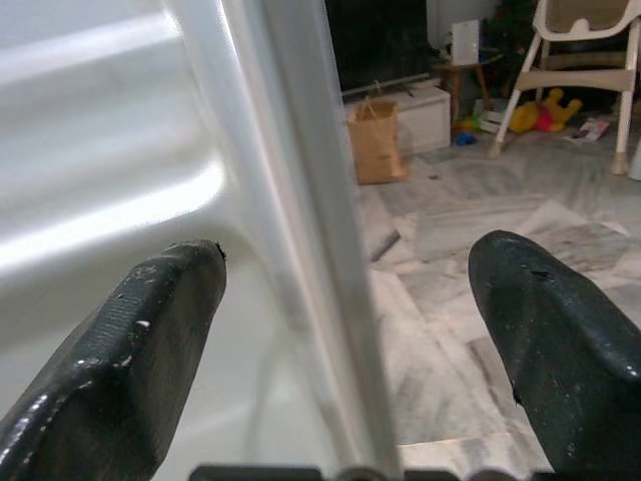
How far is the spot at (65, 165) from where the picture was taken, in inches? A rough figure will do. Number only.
5
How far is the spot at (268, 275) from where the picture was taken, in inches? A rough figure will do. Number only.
7
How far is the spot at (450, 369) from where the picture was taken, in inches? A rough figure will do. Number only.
40
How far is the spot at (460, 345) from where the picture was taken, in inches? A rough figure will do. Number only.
42
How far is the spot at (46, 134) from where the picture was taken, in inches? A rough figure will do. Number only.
5
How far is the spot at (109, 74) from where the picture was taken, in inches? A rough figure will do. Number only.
5
